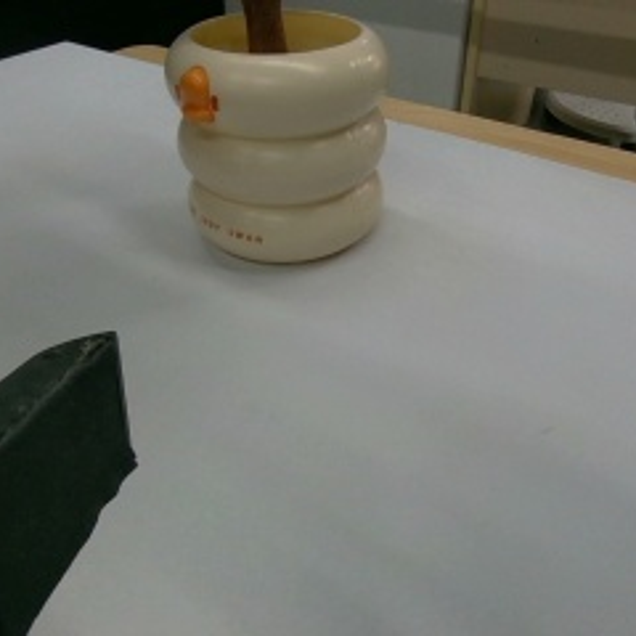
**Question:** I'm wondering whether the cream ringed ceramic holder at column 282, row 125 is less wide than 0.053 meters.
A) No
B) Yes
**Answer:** A

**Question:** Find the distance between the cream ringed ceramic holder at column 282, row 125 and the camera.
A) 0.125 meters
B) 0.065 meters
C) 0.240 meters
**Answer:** C

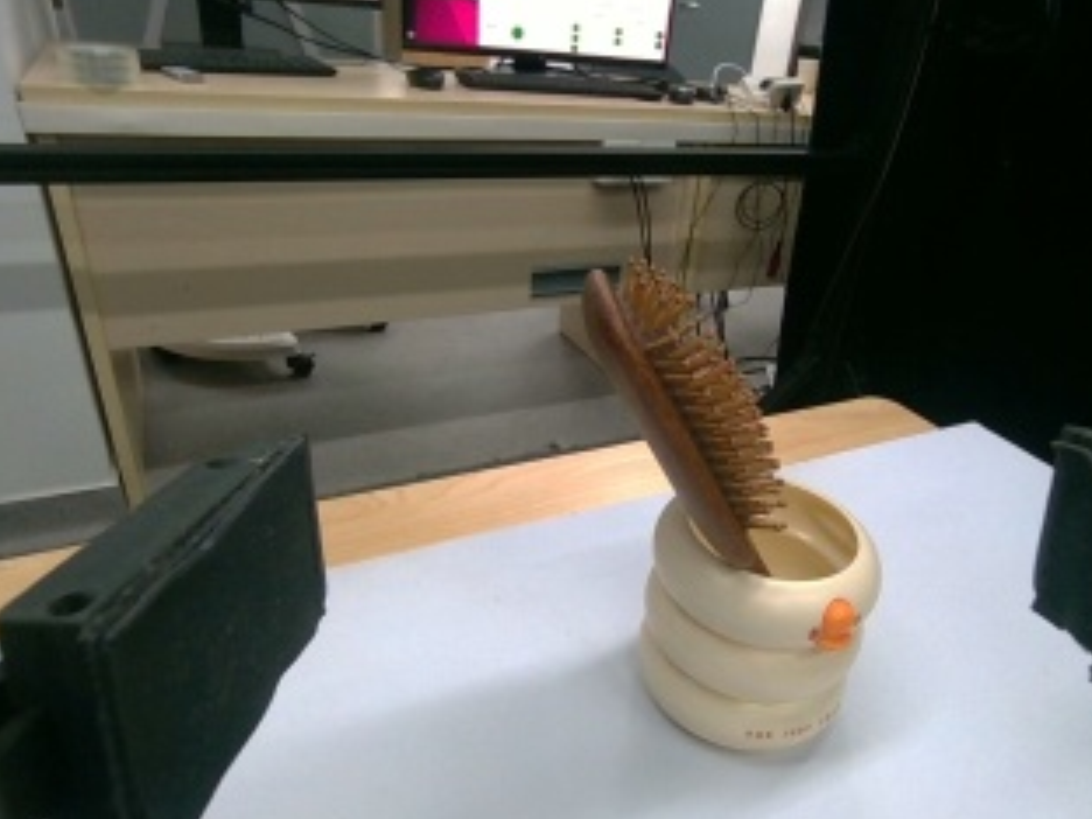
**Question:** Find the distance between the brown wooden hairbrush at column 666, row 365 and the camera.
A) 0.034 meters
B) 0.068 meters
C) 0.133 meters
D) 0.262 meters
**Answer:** D

